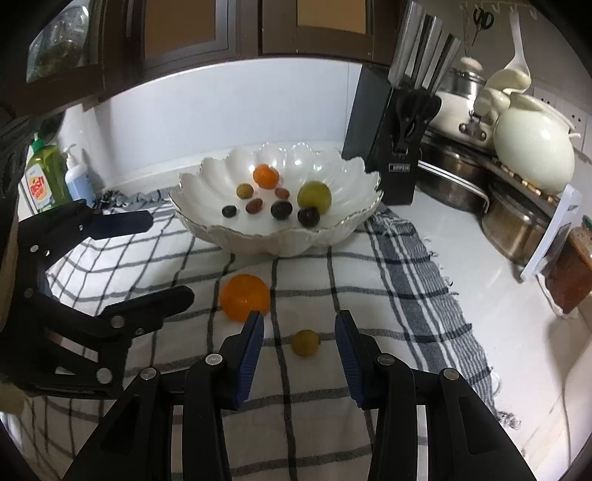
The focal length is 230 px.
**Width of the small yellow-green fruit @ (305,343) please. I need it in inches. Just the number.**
1.0

